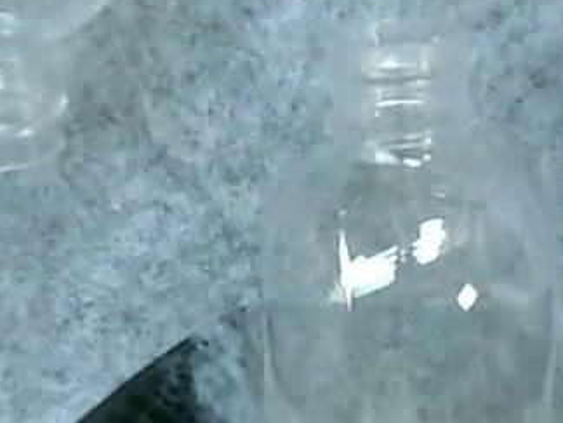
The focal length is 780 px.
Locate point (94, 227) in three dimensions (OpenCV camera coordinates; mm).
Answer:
(-32, 3, 135)

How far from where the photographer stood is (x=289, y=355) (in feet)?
0.455

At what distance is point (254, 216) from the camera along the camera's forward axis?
132mm

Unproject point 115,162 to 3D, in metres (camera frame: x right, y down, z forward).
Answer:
(-0.027, -0.008, 0.129)

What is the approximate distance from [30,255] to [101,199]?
18 millimetres

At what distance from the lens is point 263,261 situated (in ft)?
0.442

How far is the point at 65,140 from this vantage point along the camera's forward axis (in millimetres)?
128

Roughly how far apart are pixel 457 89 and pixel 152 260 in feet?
0.193

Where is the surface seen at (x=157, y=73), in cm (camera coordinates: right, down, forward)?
(-1.9, -2.1, 12.3)

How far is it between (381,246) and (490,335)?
23 mm

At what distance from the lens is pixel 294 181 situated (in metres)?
0.128

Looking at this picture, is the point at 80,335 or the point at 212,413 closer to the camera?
the point at 212,413

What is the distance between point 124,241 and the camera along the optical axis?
0.444 feet

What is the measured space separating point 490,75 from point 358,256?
0.036 metres

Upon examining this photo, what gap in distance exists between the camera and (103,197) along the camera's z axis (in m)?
0.132

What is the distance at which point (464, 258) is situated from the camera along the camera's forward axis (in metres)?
0.123

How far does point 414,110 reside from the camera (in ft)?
0.399

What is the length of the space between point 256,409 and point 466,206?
0.045 metres

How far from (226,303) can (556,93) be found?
0.065 meters

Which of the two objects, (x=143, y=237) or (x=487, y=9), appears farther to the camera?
(x=143, y=237)
